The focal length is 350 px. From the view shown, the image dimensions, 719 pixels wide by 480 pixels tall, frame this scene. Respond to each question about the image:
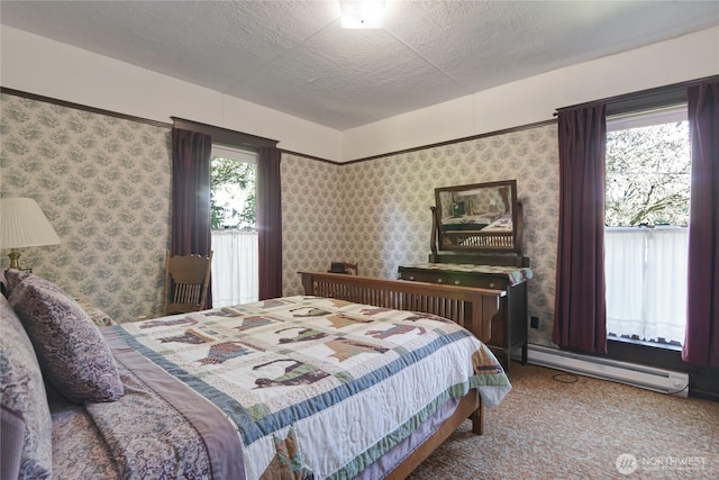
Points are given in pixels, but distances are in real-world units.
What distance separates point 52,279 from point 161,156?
4.21 ft

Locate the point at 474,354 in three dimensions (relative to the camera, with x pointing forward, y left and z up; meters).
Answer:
(1.83, -0.61, -0.61)

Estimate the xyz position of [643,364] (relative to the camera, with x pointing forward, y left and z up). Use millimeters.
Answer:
(2703, -2220, -976)

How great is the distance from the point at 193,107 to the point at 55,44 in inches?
40.0

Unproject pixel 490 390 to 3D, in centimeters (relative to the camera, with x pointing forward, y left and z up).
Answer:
(185, -70, -81)

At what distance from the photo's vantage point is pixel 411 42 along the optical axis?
2.59 m

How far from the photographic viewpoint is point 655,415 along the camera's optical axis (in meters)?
2.21

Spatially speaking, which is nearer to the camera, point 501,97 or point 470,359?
point 470,359

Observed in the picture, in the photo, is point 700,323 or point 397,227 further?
point 397,227

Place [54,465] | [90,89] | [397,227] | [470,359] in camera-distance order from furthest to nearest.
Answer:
[397,227], [90,89], [470,359], [54,465]

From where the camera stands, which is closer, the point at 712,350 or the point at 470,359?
the point at 470,359

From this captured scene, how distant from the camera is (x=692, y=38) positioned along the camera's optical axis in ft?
8.17

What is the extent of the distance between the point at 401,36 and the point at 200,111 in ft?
6.71

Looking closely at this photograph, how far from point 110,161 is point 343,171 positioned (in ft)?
8.75

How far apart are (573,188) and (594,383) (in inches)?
61.8

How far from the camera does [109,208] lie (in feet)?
9.33

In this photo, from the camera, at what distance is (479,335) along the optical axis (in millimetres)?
1953

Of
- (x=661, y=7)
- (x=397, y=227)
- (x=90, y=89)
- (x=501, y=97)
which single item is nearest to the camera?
(x=661, y=7)

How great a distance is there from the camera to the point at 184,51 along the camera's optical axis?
2705 millimetres

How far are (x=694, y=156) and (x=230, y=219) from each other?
3.94 meters

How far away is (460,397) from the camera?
1.71 metres

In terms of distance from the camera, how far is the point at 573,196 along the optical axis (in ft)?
9.47

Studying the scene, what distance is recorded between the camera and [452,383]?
5.43 ft
